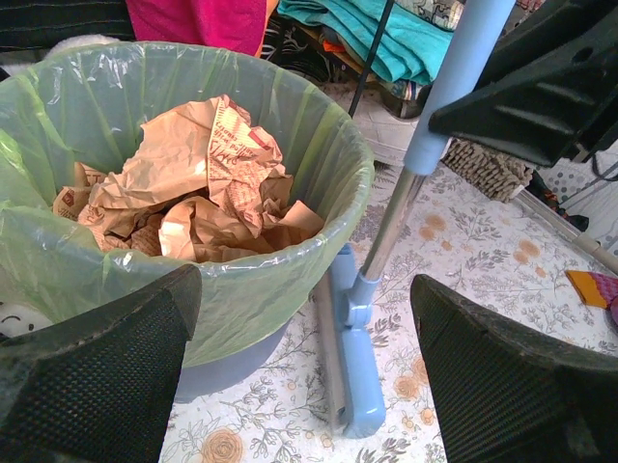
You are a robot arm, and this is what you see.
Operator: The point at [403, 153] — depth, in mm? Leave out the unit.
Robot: 682
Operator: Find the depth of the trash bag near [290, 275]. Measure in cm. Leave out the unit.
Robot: 20.8
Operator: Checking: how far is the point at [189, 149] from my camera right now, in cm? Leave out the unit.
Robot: 27.2
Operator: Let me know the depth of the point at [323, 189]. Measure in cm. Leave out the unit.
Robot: 33.0
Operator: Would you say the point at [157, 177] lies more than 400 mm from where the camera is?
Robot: No.
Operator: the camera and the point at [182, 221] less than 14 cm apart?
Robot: No.
